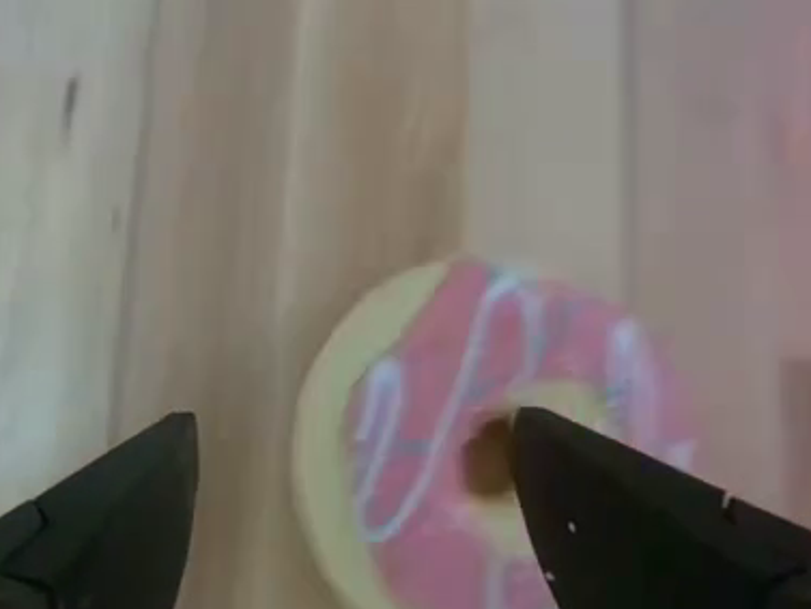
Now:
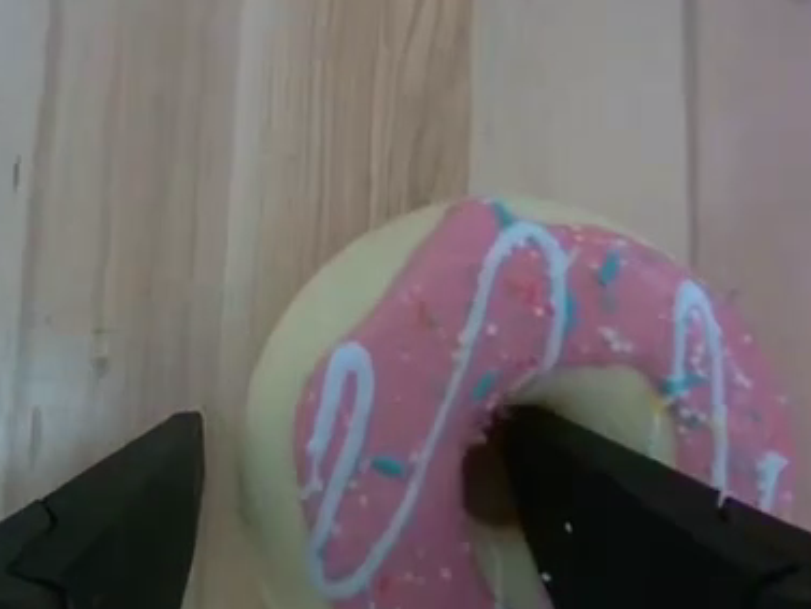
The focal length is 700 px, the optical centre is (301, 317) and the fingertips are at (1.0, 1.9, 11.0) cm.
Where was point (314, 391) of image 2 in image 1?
[360, 393]
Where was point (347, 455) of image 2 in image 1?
[384, 440]
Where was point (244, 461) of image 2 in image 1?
[296, 443]
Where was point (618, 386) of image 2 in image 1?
[572, 395]
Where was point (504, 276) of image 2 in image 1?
[493, 316]
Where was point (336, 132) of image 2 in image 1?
[362, 196]
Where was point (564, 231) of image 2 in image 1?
[534, 285]
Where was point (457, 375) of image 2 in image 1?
[460, 385]
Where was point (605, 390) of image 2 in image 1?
[563, 398]
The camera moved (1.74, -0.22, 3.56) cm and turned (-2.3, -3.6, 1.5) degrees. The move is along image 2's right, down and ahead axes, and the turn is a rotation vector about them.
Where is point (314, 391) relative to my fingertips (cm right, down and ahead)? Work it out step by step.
In image 1: (360, 393)
Lens distortion: small
With the camera's turn undone = (360, 393) rotated by (2.3, 3.6, -1.5) degrees = (406, 363)
Shift in x = 406 − 314 = 92 px
Pixels from centre = 406 − 301 = 105 px
Depth = (focal length × move right − pixels from centre × move ahead) ÷ shift = (700 × 1.74 − 105 × 3.56) ÷ 92 = (1218 − 373.8) ÷ 92 = 844.2 ÷ 92 = 9.2 cm
Right of the camera = (x − centre x) × depth ÷ focal length = (314 − 301) × 9.2 ÷ 700 = 0.2 cm
Down from the camera = (y − centre y) × depth ÷ focal length = (391 − 317) × 9.2 ÷ 700 = 1.0 cm
From the fingertips = (right, down, depth) − fingertips = (0.2, 1.0, 9.2) − (1.0, 1.9, 11.0) = (-0.8, -0.9, -1.8) cm
Between the fingers? maybe
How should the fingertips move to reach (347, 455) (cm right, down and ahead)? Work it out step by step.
In image 1: (384, 440)
Lens distortion: small
With the camera's turn undone = (384, 440) rotated by (2.3, 3.6, -1.5) degrees = (431, 409)
Shift in x = 431 − 347 = 84 px
Pixels from centre = 431 − 301 = 130 px
Depth = (focal length × move right − pixels from centre × move ahead) ÷ shift = (700 × 1.74 − 130 × 3.56) ÷ 84 = (1218 − 462.8) ÷ 84 = 755.2 ÷ 84 = 9.0 cm
Right of the camera = (x − centre x) × depth ÷ focal length = (347 − 301) × 9.0 ÷ 700 = 0.6 cm
Down from the camera = (y − centre y) × depth ÷ focal length = (455 − 317) × 9.0 ÷ 700 = 1.8 cm
From the fingertips = (right, down, depth) − fingertips = (0.6, 1.8, 9.0) − (1.0, 1.9, 11.0) = (-0.4, -0.1, -2.0) cm
Between the fingers? yes
